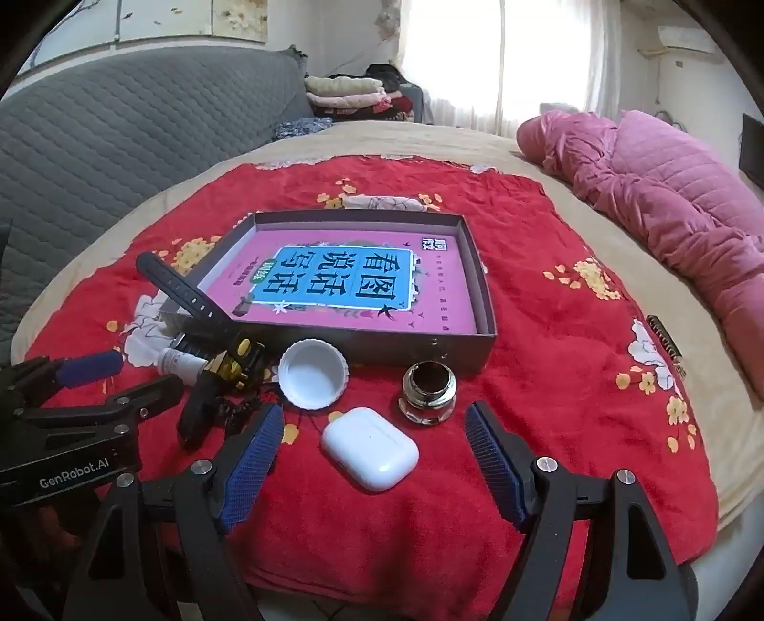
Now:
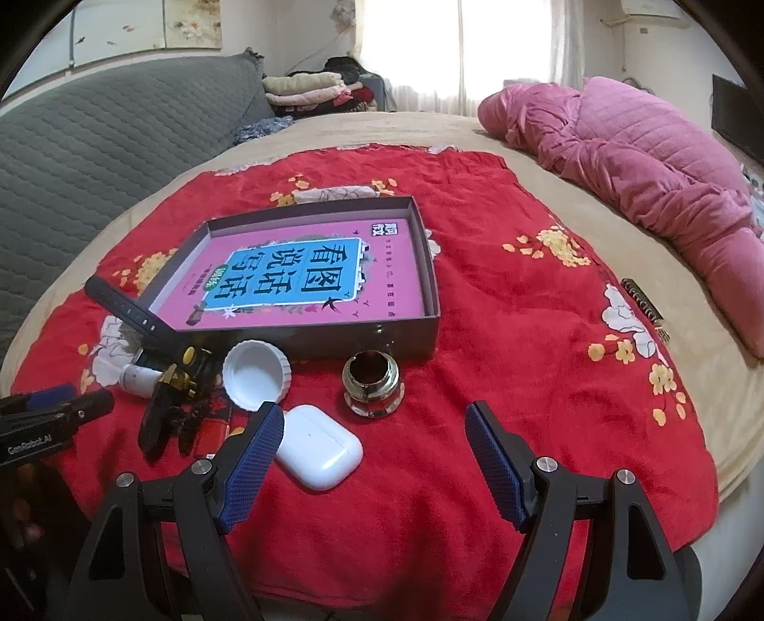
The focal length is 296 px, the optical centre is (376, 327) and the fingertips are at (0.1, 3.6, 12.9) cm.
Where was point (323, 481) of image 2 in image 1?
[380, 482]
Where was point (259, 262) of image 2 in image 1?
[309, 262]
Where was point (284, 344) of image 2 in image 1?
[342, 346]
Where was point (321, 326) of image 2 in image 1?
[378, 333]
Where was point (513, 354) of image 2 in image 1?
[553, 375]
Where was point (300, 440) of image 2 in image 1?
[360, 441]
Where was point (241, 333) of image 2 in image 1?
[296, 330]
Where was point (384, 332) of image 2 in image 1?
[439, 345]
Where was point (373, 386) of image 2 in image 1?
[433, 395]
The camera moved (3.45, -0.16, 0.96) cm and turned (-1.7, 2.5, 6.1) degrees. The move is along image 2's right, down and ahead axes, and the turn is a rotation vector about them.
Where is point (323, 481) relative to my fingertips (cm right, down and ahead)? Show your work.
Same point in image 1: (380, 482)
Lens distortion: too large to triangulate
Depth by eye ≈ 14.3 cm
Right of the camera ≈ -2.9 cm
Down from the camera ≈ 8.3 cm
Offset = (right, down, depth) - fingertips = (-2.9, 8.3, 14.3) - (0.1, 3.6, 12.9) = (-3.0, 4.7, 1.4) cm
Would closing now pinch that exact spot? no
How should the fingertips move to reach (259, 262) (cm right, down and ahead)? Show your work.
Same point in image 1: (309, 262)
Lens distortion: too large to triangulate
Depth by eye ≈ 31.3 cm
Right of the camera ≈ -13.5 cm
Down from the camera ≈ -7.4 cm
Offset = (right, down, depth) - fingertips = (-13.5, -7.4, 31.3) - (0.1, 3.6, 12.9) = (-13.6, -11.0, 18.4) cm
Would closing now pinch that exact spot? no
